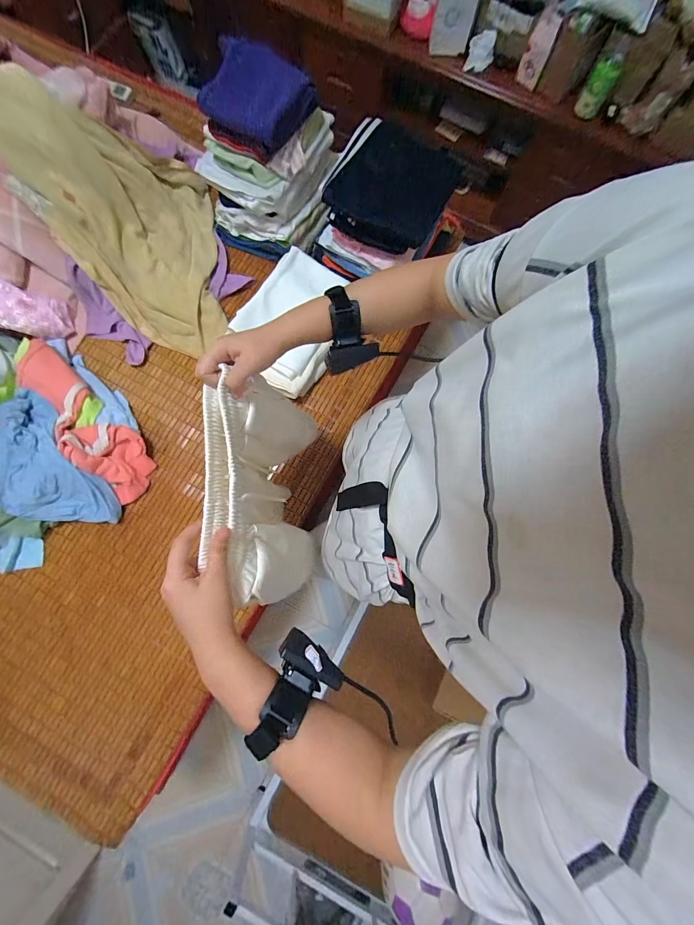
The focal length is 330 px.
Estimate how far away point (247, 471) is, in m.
0.426
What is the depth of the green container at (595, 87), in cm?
93.0
